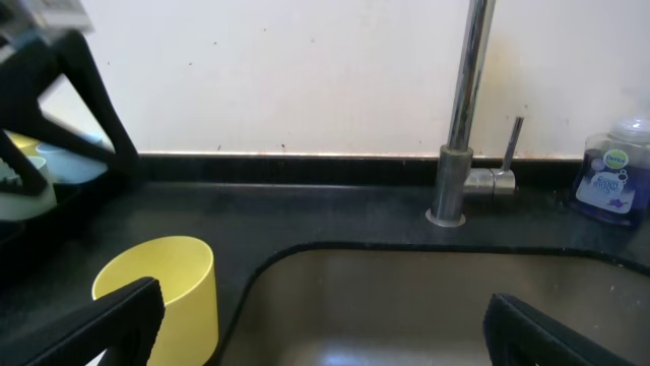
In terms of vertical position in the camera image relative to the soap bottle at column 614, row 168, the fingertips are further down.
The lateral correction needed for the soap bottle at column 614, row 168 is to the right.
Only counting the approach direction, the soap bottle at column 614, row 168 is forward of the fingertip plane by 29 centimetres.
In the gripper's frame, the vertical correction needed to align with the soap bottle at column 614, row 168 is 9 centimetres down.
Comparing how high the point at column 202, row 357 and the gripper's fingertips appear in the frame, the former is lower.
